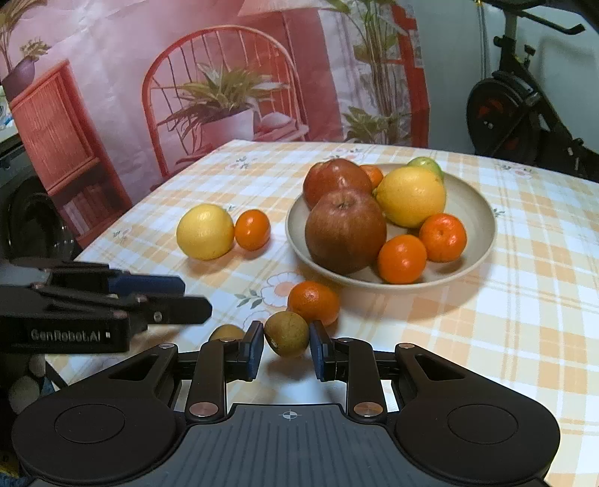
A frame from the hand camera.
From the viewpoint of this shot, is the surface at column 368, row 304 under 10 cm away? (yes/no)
no
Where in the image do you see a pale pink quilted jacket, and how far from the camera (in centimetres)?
not in frame
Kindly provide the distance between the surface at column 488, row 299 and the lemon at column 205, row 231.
24.9 cm
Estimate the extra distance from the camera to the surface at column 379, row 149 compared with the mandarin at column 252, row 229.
14.8 cm
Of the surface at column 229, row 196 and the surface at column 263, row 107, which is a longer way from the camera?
the surface at column 263, row 107
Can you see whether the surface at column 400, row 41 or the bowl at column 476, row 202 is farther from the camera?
the surface at column 400, row 41
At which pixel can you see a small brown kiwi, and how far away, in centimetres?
column 287, row 333, 13.2 cm
